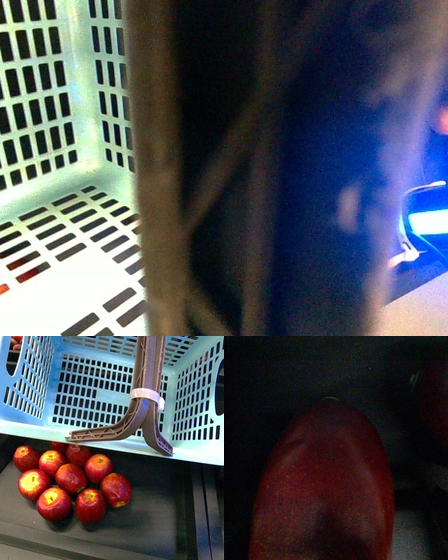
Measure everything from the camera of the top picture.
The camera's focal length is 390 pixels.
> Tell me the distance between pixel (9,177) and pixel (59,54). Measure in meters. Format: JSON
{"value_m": 0.11}
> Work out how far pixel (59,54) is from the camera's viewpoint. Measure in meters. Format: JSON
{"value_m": 0.30}
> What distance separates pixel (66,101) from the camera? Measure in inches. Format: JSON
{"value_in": 12}
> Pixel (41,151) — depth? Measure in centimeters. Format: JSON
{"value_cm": 30}
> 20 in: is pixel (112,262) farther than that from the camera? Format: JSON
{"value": false}
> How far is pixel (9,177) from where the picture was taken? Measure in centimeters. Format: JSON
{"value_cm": 29}
